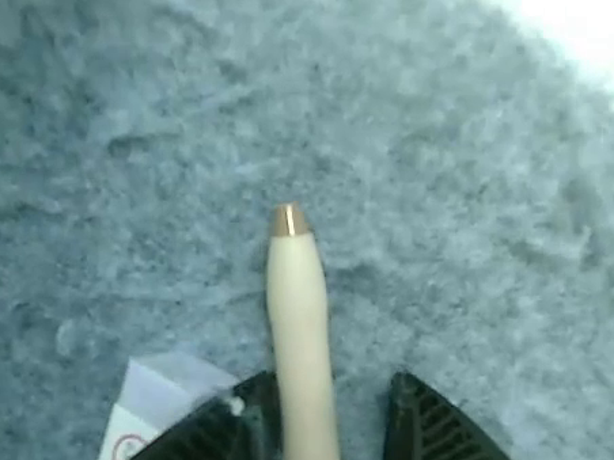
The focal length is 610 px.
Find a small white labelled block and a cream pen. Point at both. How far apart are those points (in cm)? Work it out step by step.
Small white labelled block: at (148, 419), depth ≈ 11.7 cm
Cream pen: at (302, 319), depth ≈ 10.5 cm
Difference in the image plane ≈ 3.6 cm
Depth difference = 11.7 - 10.5 = 1.2 cm
Total distance = sqrt(difference in the image plane^2 + depth difference^2) = sqrt(3.6^2 + 1.2^2) = 3.8 cm
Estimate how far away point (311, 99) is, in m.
0.11
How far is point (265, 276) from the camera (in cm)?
11.4
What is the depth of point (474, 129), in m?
0.11
